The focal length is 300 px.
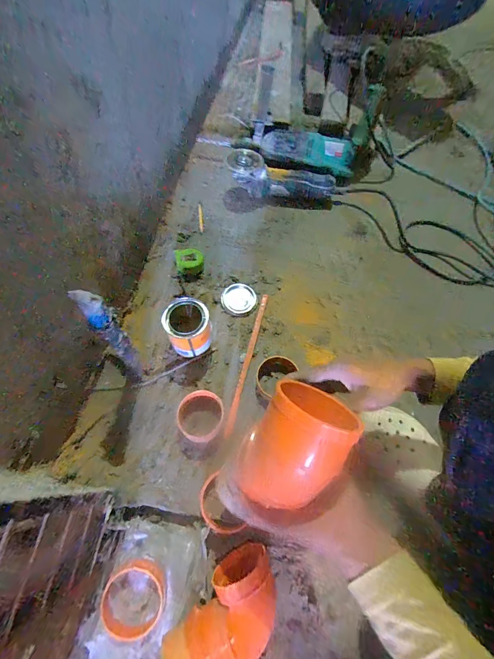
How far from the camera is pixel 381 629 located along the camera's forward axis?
26.4 cm

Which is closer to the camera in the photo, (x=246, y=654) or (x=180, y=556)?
(x=246, y=654)

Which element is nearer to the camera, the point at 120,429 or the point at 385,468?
the point at 385,468

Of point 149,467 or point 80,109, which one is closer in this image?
point 80,109

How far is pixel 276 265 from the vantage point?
0.686m

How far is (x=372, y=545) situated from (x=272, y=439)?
0.454ft

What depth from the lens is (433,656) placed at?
0.241 meters

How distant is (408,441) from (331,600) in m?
0.275

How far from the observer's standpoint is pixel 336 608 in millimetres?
484

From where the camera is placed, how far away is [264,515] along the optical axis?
324mm

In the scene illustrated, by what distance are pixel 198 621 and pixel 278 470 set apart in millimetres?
264

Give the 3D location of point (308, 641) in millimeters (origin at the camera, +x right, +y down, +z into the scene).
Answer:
(92, 467, 471)

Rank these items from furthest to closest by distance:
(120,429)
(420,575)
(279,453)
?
(120,429), (279,453), (420,575)

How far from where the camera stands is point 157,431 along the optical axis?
21.99 inches

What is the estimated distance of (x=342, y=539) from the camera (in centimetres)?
29.9

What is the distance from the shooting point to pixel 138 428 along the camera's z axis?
22.11 inches

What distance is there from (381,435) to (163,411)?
15.48 inches

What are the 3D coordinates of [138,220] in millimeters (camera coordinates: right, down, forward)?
(-217, -219, 592)

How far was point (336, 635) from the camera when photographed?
471mm

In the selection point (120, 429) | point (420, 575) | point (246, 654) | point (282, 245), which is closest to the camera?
point (420, 575)

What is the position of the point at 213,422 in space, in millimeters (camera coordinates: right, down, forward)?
(-61, 165, 546)

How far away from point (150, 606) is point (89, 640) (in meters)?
0.086

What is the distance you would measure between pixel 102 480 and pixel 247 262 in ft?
1.656
